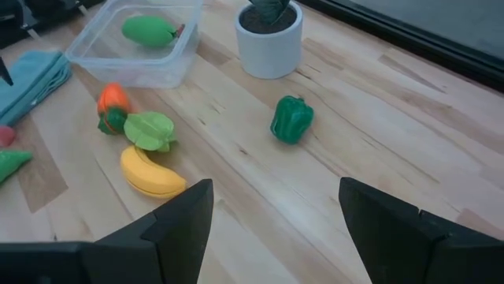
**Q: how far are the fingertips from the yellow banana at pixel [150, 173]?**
approx 21.5cm

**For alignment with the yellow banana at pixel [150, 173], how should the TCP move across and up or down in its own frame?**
left by 12.5cm, then down by 7.6cm

